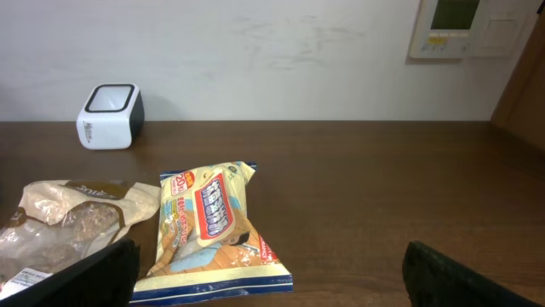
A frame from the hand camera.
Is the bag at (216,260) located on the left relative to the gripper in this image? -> Yep.
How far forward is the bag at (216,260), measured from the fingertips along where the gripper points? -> 0.103 m.
